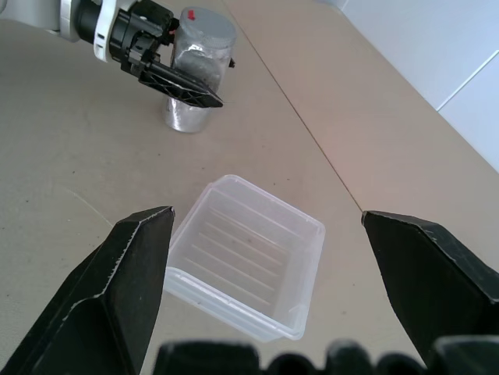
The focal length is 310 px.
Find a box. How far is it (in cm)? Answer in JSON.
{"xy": [247, 254], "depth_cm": 28.0}
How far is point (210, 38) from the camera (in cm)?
25.6
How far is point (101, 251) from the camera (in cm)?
6.8
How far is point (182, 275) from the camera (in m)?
0.203
